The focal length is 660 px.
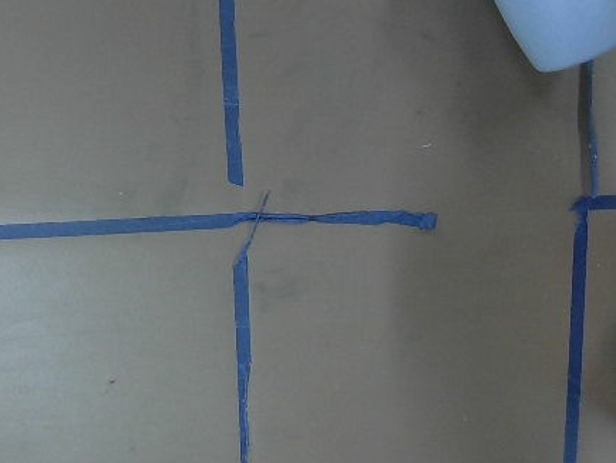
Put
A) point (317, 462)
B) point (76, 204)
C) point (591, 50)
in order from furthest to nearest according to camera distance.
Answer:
point (317, 462)
point (76, 204)
point (591, 50)

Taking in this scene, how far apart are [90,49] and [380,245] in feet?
0.758

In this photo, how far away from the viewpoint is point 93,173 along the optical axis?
42.8 centimetres

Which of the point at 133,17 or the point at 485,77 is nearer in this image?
the point at 133,17

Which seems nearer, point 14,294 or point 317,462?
point 14,294

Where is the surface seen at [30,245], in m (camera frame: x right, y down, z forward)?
(-0.185, 0.009, 0.429)

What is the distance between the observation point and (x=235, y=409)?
45.9 cm

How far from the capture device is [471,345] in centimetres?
47.3

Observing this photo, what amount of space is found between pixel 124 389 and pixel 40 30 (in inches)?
9.62

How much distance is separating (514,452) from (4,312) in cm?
37.3

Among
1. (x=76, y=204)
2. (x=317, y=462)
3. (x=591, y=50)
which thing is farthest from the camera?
(x=317, y=462)

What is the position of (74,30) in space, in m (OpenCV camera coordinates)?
(-0.149, -0.129, 0.416)

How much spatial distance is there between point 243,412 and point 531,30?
1.011 feet

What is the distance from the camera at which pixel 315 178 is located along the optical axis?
44.6 centimetres

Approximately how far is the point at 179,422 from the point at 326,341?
11.8 cm

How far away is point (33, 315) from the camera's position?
434 millimetres

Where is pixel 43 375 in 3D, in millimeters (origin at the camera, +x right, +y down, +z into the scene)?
(-182, 99, 440)

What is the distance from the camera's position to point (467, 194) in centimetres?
46.0

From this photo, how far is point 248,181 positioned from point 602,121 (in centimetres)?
24.3

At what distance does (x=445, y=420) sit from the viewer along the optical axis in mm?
478

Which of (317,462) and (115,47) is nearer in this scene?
(115,47)

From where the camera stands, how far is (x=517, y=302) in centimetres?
47.3

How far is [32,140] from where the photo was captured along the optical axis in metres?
0.421
